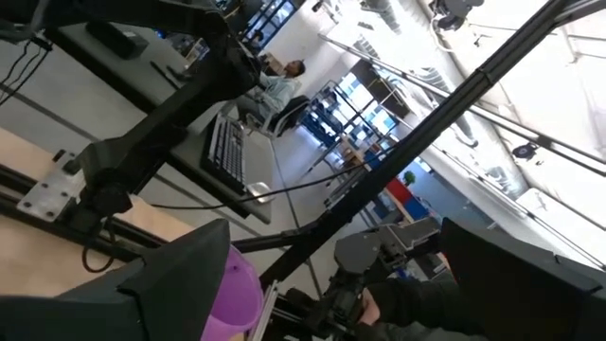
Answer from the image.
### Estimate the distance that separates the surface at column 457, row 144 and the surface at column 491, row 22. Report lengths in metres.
2.03 metres.

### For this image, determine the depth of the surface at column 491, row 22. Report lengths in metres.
3.30 metres.

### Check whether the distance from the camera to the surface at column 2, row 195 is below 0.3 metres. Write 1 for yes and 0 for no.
0

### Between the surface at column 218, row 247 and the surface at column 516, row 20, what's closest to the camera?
The surface at column 218, row 247.

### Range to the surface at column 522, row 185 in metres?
4.82 metres.

